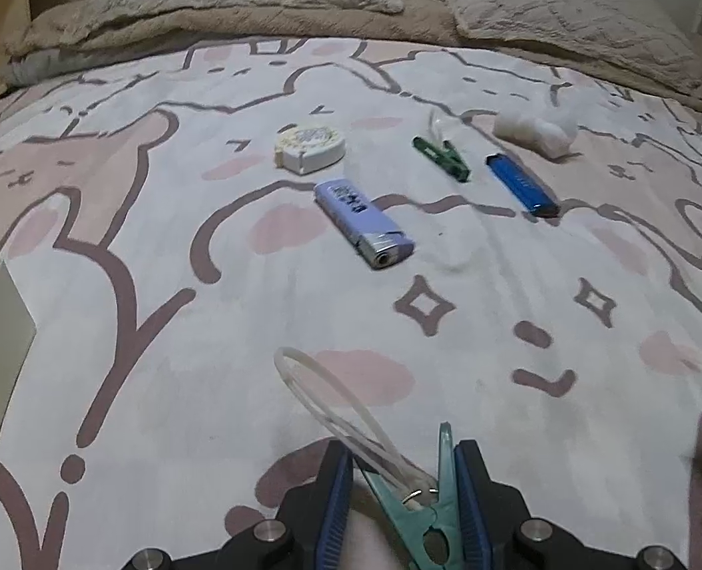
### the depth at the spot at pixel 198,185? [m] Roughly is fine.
0.27 meters or so.

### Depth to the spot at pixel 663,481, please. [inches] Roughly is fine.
Looks like 5 inches.

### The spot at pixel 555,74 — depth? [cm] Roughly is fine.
Estimated at 57 centimeters.

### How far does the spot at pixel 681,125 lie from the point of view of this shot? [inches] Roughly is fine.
Close to 21 inches.

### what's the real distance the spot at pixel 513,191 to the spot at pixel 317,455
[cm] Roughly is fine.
About 23 centimeters.

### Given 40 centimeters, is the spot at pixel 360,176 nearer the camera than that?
Yes.

